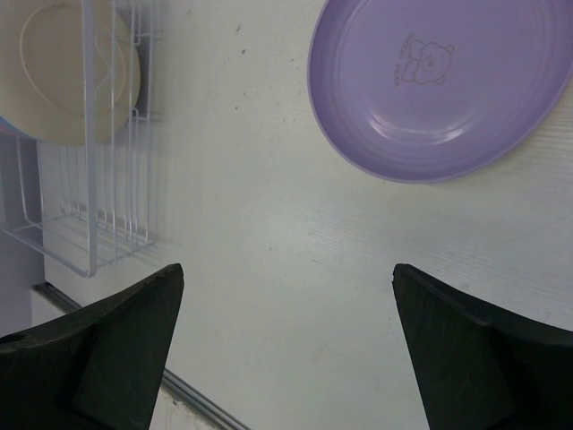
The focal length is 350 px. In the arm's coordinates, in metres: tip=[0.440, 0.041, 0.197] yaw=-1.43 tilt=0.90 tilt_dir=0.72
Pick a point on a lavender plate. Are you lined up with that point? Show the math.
Lavender plate: pixel (426, 89)
Spot straight below the gripper: (415, 218)
Offset right in the picture ≈ 0.009 m
Offset up in the picture ≈ 0.110 m
Picture right, in the arm's axes = (cos(yaw), sin(yaw)) = (cos(-1.43), sin(-1.43)) = (0.140, -0.990)
Picture up, in the arm's axes = (-sin(yaw), cos(yaw)) = (0.990, 0.140)
Move = offset right * picture right + offset up * picture up = 0.009 * (0.140, -0.990) + 0.110 * (0.990, 0.140) = (0.110, 0.006) m
New position = tip + move = (0.440, 0.041) + (0.110, 0.006) = (0.550, 0.047) m
Distance to move = sqrt(0.110^2 + 0.006^2) = 0.110 m
Lined up (within 0.02 m)? 0.110 >= 0.02, so no
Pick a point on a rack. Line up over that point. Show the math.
Rack: pixel (90, 219)
Spot straight below the gripper: (415, 218)
Offset right in the picture ≈ -0.359 m
Offset up in the picture ≈ -0.012 m
Picture right, in the arm's axes = (cos(yaw), sin(yaw)) = (cos(-1.43), sin(-1.43)) = (0.140, -0.990)
Picture up, in the arm's axes = (-sin(yaw), cos(yaw)) = (0.990, 0.140)
Move = offset right * picture right + offset up * picture up = -0.359 * (0.140, -0.990) + (-0.012) * (0.990, 0.140) = (-0.062, 0.354) m
New position = tip + move = (0.440, 0.041) + (-0.062, 0.354) = (0.378, 0.395) m
Distance to move = sqrt((-0.062)^2 + 0.354^2) = 0.359 m
Lined up to begin with (within 0.02 m)? 0.359 >= 0.02, so no
